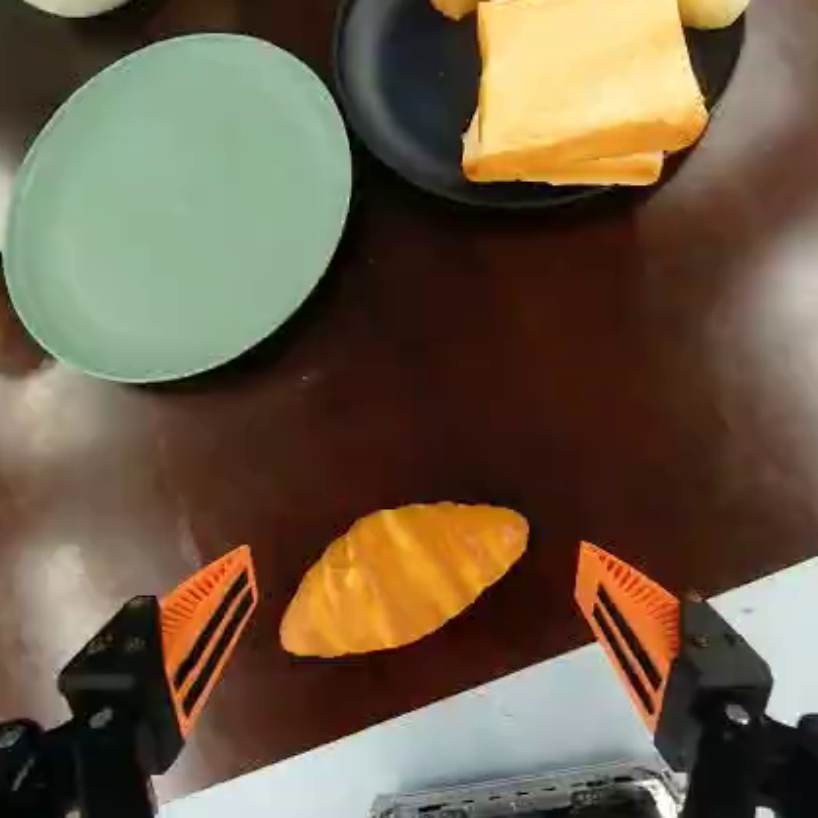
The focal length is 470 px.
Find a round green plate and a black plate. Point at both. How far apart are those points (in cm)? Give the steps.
Round green plate: at (182, 202), depth: about 32.4 cm
Black plate: at (407, 61), depth: about 31.7 cm
Gap in the image plane: about 18.2 cm
Depth gap = 32.4 - 31.7 = 0.7 cm
Distance = sqrt(gap in the image plane^2 + depth gap^2) = sqrt(18.2^2 + 0.7^2) = 18.2 cm
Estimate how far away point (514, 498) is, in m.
0.267
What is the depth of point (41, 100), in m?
0.364
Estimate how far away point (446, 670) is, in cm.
25.9
